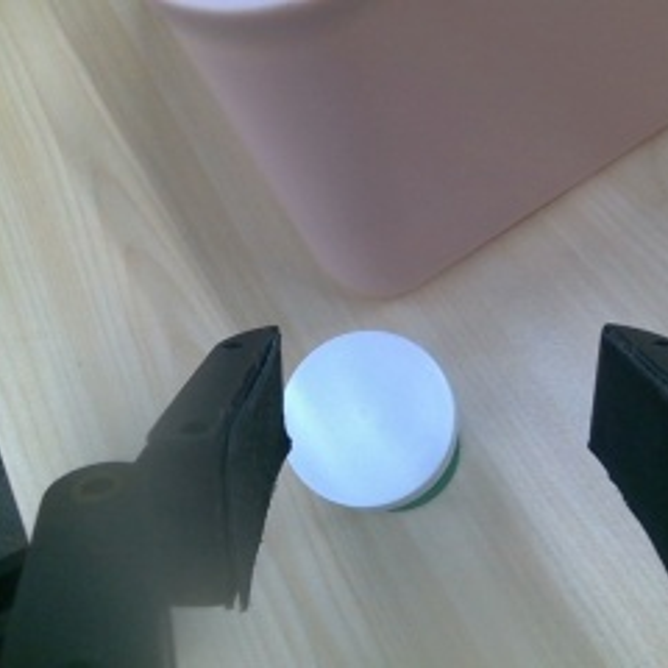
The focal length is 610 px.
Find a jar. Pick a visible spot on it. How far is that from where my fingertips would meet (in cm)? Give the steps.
Where the fingertips would meet: pixel (433, 368), depth ≈ 11.2 cm
Jar: pixel (374, 416), depth ≈ 13.6 cm
Ahead = object depth - fingertip depth = 13.6 - 11.2 = 2.4 cm
Right of the fingertips ≈ -1.1 cm
Down from the fingertips ≈ 1.2 cm
Total distance = √(ahead² + right² + down²) = √(2.4² + (-1.1)² + 1.2²) = 2.9 cm
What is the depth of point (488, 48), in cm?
11.3
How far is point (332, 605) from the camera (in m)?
0.177
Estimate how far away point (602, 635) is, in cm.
16.4
